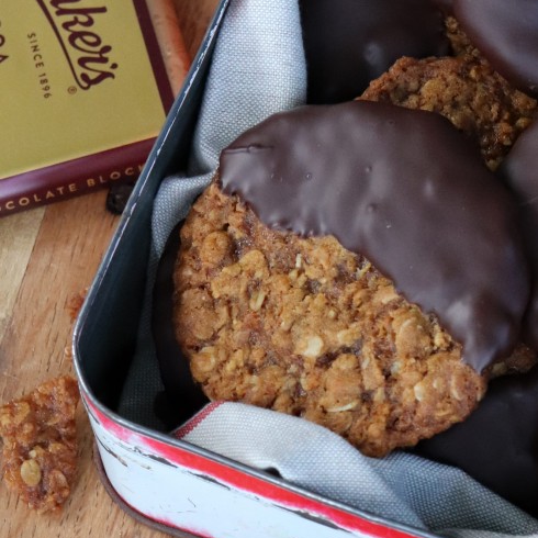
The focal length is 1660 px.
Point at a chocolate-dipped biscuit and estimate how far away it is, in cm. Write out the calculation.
Position in the image: (352, 272)
Opposite edges: (178, 262), (527, 286)
Size in pixels = √((527 − 178)² + (286 − 262)²) = 350 px
Real size ≈ 7.5 cm
Depth = focal length × real size / size in pixels = 1660 × 7.5 / 350 = 35.6 cm
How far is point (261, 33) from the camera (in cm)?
38.5
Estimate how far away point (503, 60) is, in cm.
36.9
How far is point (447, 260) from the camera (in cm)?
34.7
